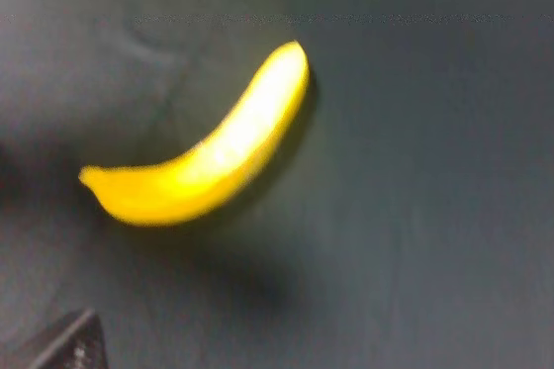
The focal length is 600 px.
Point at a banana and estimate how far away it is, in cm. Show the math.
Pixel: (203, 157)
Edges: (108, 214), (306, 91)
Span in pixels = √((306 - 108)² + (214 - 91)²) = 233 px
True span ≈ 17.3 cm
Distance from the camera = focal length × true span / span in pixels = 600 × 17.3 / 233 = 44.5 cm
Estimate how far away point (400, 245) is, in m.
0.422
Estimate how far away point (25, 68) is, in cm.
47.5
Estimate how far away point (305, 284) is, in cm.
40.5
